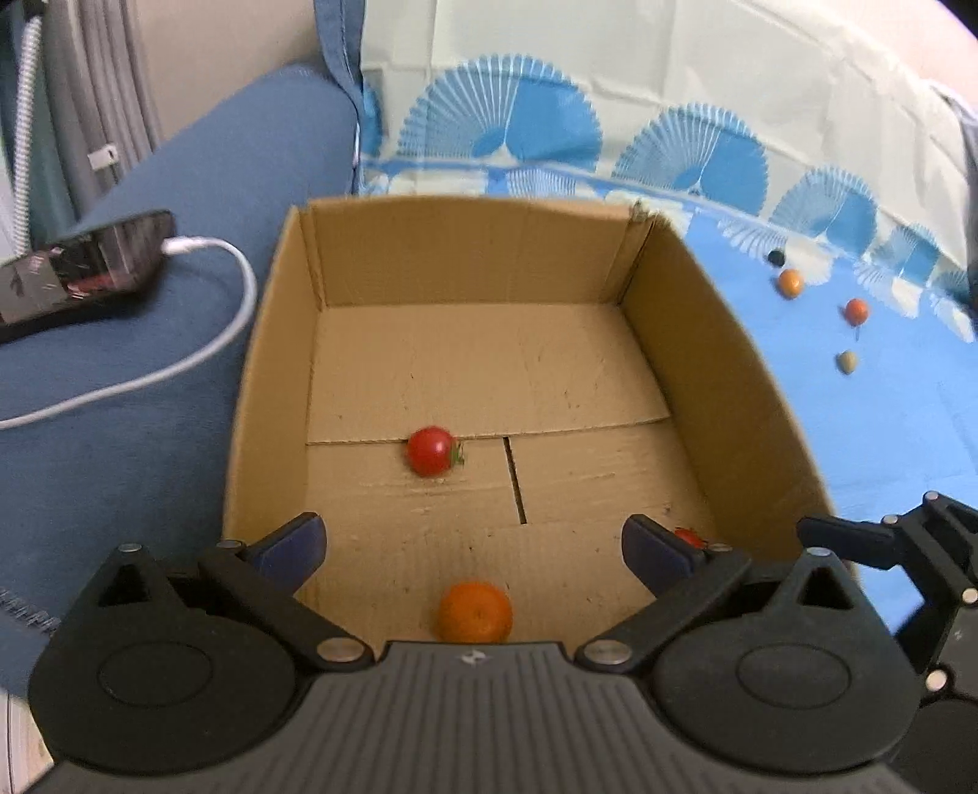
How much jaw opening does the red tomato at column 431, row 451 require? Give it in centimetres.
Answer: 3.3 cm or so.
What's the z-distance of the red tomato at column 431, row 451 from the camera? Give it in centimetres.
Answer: Its depth is about 27.3 cm.
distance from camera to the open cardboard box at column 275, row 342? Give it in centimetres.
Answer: The open cardboard box at column 275, row 342 sits about 23.0 cm away.
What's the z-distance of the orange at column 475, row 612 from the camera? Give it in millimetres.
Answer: I'd estimate 207 mm.
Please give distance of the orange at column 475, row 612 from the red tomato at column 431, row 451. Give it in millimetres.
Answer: Looks like 103 mm.
